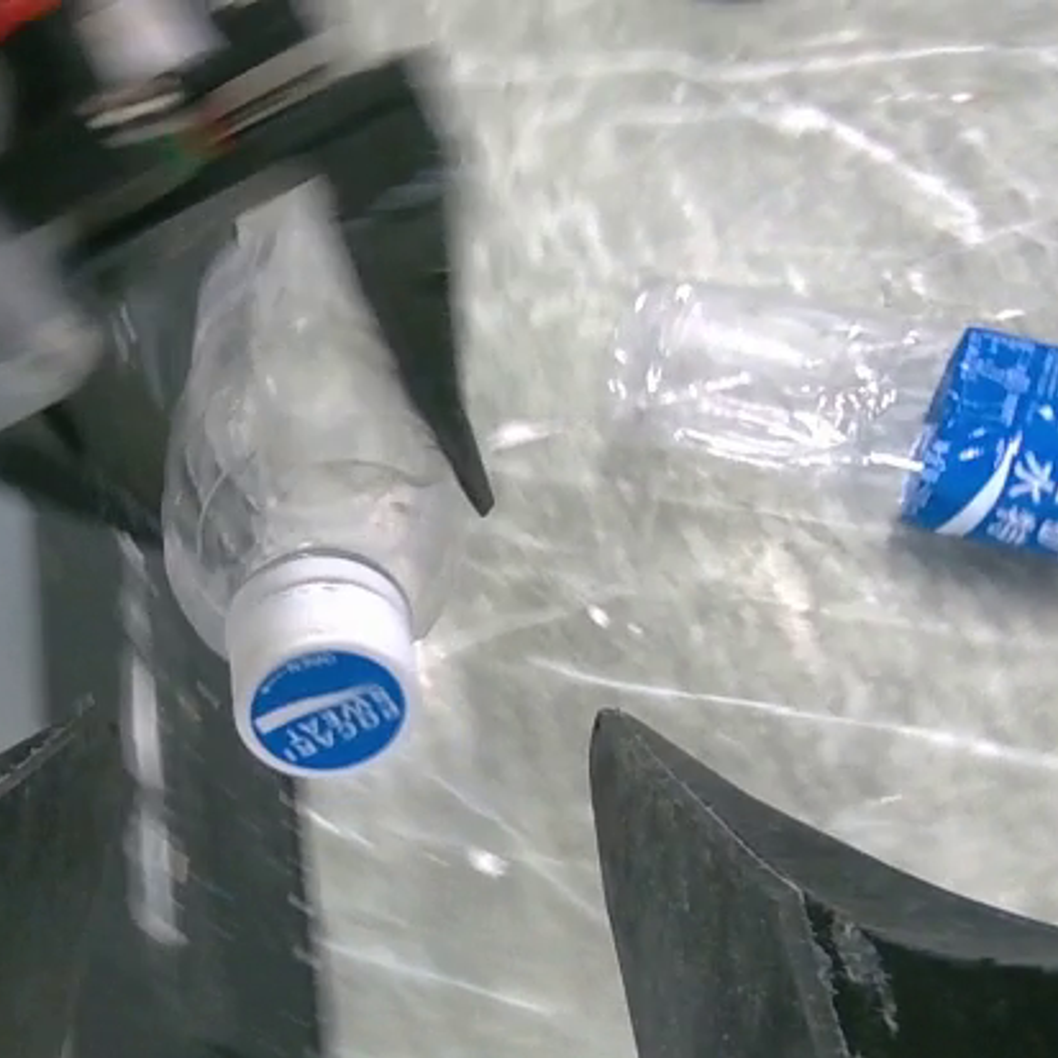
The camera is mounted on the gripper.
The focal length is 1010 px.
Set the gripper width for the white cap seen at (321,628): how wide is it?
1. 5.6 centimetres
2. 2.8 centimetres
2
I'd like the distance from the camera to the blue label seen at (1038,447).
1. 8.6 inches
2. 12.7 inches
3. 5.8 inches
2
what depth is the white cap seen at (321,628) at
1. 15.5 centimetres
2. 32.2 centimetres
1
